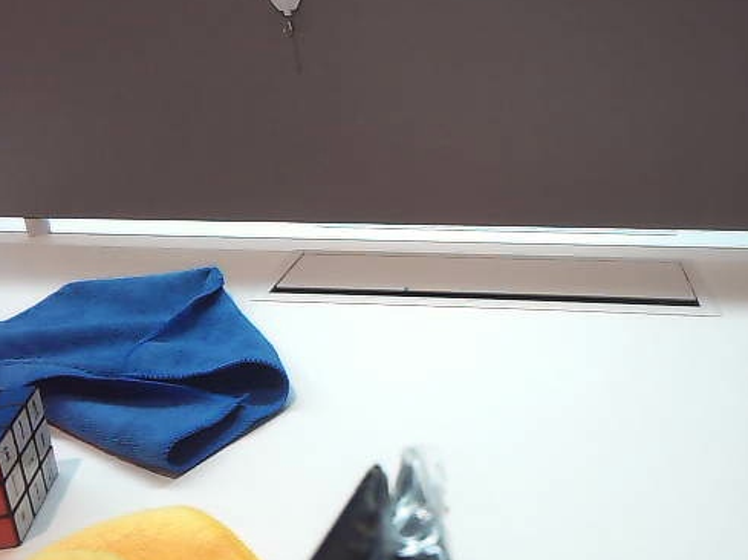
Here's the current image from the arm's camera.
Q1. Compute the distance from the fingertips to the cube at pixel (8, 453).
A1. Approx. 33.3 cm.

